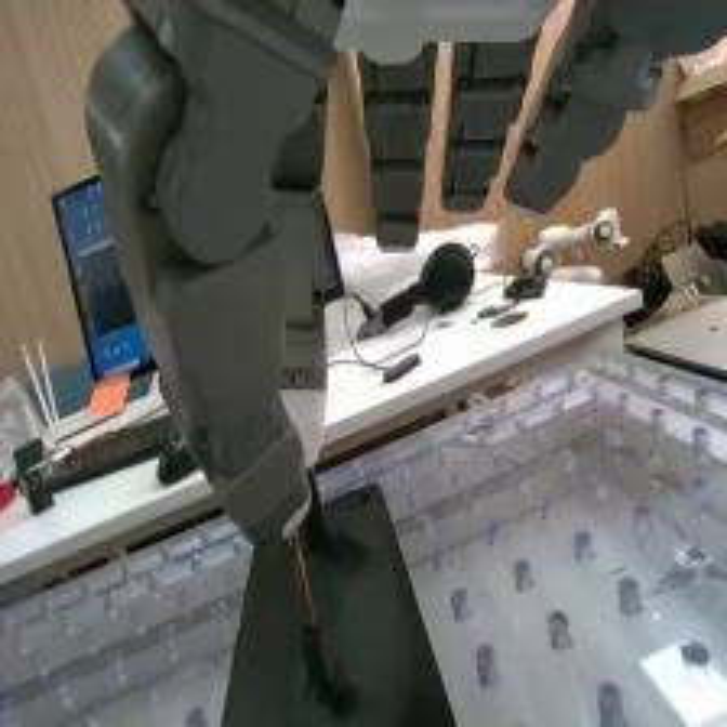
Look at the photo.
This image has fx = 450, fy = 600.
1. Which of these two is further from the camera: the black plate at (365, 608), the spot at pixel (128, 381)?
Comparing the spot at pixel (128, 381) and the black plate at (365, 608), the more distant object is the spot at pixel (128, 381).
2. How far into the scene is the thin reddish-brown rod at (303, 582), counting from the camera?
Measured from the camera, the thin reddish-brown rod at (303, 582) is 0.146 meters away.
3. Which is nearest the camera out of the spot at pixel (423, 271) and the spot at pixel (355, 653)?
Comparing the spot at pixel (423, 271) and the spot at pixel (355, 653), the smaller distance from the camera belongs to the spot at pixel (355, 653).
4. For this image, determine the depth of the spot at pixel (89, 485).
The distance from the camera to the spot at pixel (89, 485) is 0.701 meters.
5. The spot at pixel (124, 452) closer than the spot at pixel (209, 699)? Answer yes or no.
no
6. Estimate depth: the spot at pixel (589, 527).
The depth of the spot at pixel (589, 527) is 0.172 meters.
